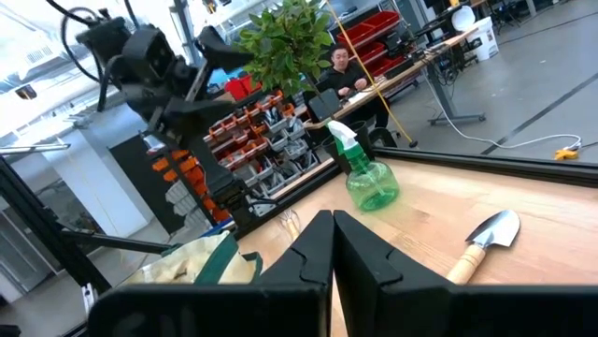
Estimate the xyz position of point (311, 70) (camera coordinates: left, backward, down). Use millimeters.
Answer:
(-24, -666, -223)

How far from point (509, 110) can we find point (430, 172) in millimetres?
2802

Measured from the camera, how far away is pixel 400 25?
3.62 meters

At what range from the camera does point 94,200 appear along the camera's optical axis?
454.2 cm

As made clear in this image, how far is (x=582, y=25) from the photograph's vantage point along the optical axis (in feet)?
12.31

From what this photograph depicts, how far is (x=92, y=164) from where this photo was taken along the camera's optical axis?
4494mm

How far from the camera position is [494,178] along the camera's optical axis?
42.8 cm

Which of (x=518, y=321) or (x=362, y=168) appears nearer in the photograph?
(x=518, y=321)

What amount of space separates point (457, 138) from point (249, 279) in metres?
2.92

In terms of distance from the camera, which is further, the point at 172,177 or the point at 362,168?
the point at 172,177

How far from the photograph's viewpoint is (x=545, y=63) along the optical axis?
3312mm

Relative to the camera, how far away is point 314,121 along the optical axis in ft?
8.26

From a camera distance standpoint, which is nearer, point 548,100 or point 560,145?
point 560,145

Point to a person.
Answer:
[341,65]

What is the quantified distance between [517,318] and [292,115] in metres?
2.52

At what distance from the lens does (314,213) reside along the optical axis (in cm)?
65.6

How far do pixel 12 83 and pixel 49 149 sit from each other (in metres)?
1.06

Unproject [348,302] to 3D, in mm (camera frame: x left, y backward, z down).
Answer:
(-13, -80, 35)
